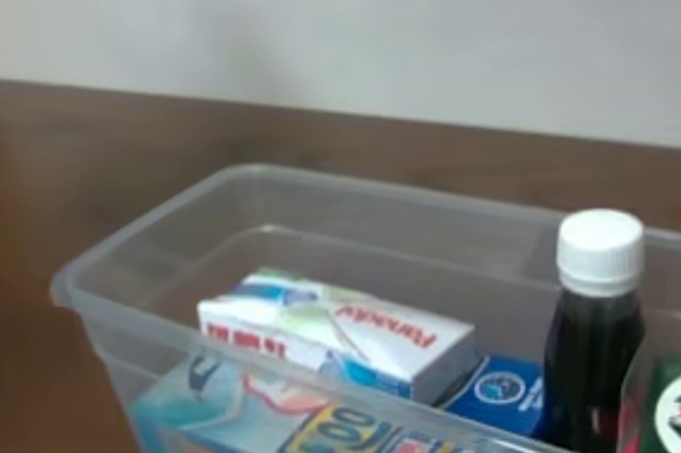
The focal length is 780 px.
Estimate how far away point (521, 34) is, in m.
0.612
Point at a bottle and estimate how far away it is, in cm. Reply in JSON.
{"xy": [598, 334], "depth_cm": 28.0}
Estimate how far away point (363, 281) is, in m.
0.390
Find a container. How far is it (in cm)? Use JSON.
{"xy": [454, 255], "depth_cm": 35.1}
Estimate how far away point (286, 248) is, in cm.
40.6
